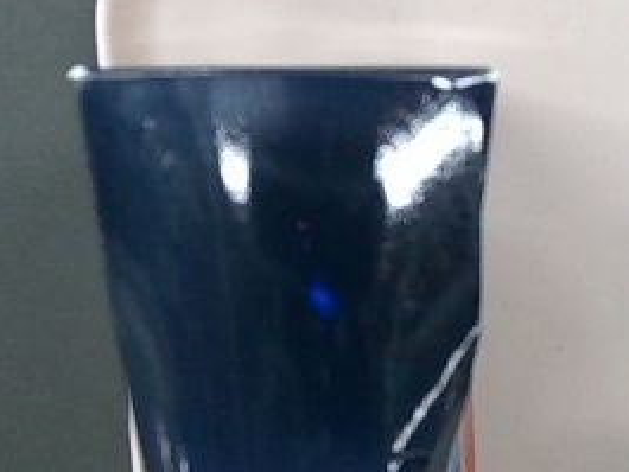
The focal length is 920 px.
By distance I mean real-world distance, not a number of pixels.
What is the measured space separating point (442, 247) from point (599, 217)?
4.92 inches

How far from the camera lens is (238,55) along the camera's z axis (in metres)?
0.207

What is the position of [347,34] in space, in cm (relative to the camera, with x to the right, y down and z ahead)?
(0.8, -4.5, 20.3)

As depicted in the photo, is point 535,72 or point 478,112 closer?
point 478,112

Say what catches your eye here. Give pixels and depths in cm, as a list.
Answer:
- small dark blue cookie carton (293, 421): 8.8 cm

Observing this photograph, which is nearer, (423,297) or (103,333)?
(423,297)

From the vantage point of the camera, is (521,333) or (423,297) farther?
(521,333)

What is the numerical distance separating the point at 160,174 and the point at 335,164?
17mm

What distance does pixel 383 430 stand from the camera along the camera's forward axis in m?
0.089

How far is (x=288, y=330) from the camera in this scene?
88 millimetres

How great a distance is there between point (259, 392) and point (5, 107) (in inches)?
5.66

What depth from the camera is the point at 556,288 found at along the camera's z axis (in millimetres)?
207

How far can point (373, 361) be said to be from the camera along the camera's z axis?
8.9 cm

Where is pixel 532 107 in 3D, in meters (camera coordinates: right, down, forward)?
(0.049, -0.029, 0.201)

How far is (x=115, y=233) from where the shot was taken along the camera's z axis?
0.302 ft

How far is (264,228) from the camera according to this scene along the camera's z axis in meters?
0.087

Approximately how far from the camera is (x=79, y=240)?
8.47 inches

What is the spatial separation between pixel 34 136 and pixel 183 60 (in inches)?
1.47
